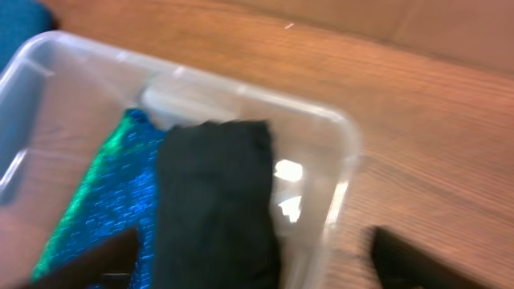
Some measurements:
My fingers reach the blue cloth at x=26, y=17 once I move 30.9 centimetres to the left, 8.1 centimetres up and 31.2 centimetres forward.
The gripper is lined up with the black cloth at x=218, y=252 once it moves 2.8 centimetres to the left and 8.8 centimetres down.
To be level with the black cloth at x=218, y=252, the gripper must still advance 7.5 centimetres.
